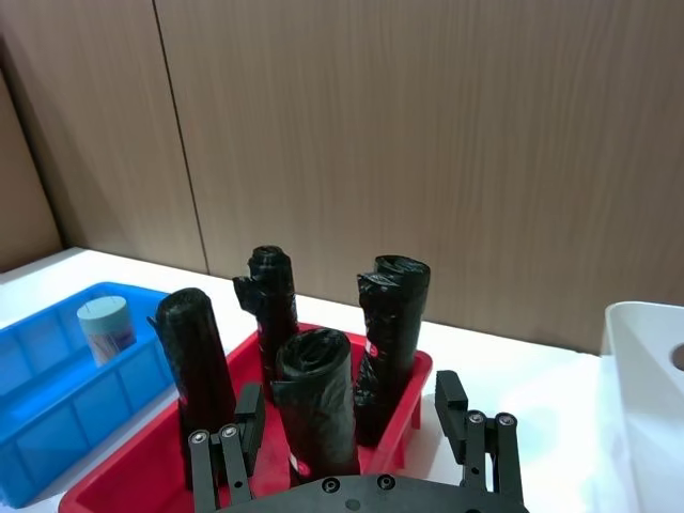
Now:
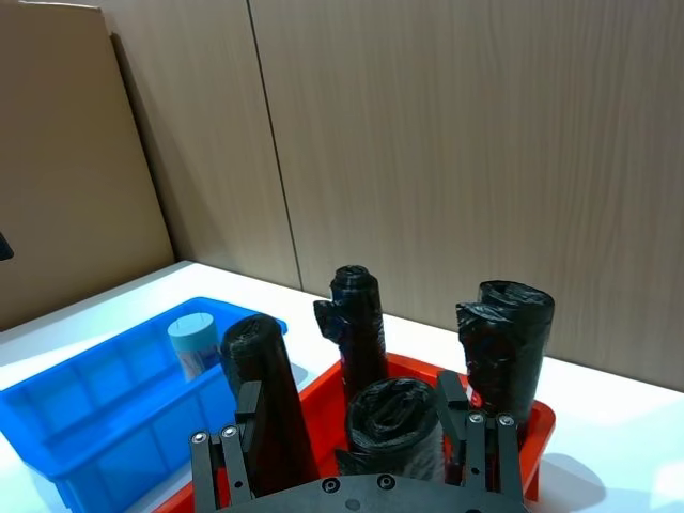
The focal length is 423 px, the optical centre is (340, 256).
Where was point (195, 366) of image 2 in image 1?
[108, 347]
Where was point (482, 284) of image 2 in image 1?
[377, 258]
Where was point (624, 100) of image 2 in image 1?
[482, 114]
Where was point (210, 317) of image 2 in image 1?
[122, 300]
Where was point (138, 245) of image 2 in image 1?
[18, 231]
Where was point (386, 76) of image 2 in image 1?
[291, 74]
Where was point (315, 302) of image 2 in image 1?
[235, 279]
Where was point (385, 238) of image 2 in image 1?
[290, 223]
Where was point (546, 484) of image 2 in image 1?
[426, 416]
